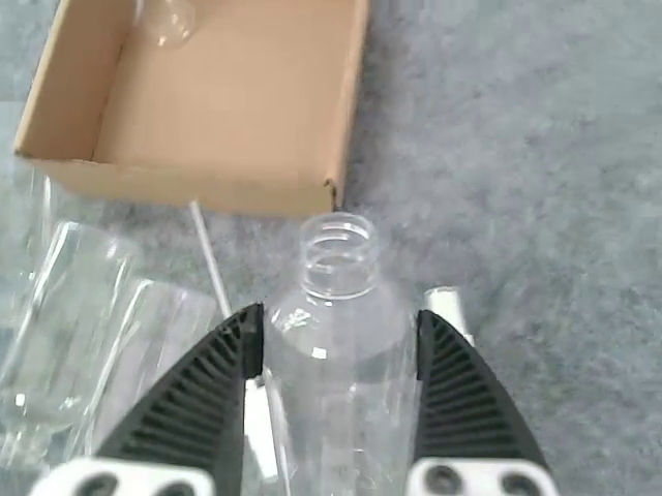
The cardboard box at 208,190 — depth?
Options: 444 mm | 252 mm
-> 252 mm
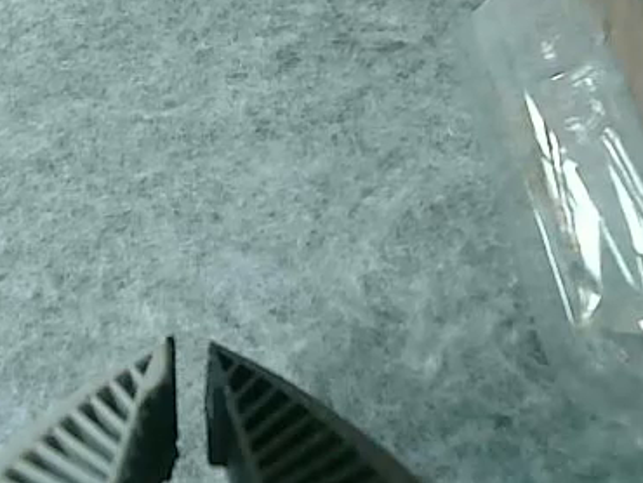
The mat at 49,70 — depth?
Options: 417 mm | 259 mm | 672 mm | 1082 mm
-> 259 mm
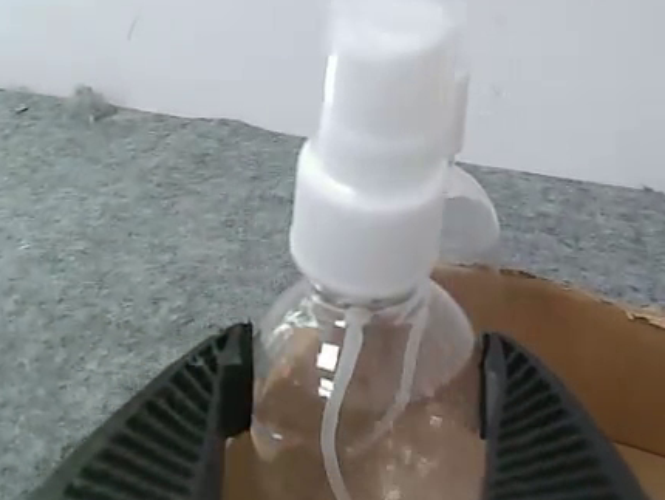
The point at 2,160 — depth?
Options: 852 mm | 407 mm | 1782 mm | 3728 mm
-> 407 mm
